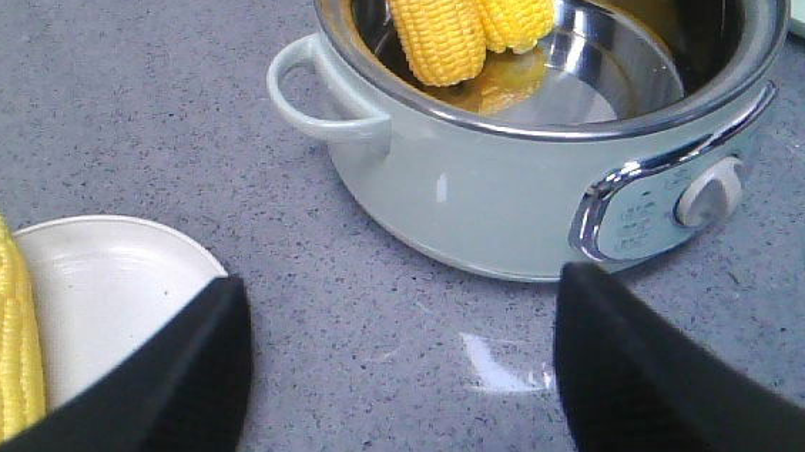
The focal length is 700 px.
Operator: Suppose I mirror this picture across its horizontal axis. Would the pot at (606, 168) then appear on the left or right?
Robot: right
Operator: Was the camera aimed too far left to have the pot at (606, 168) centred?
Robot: yes
